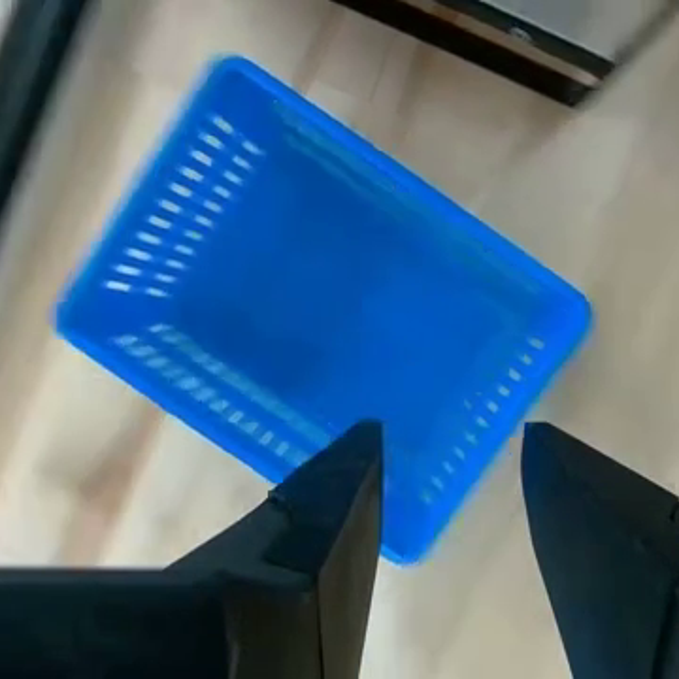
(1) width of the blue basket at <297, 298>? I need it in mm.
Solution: ~153 millimeters
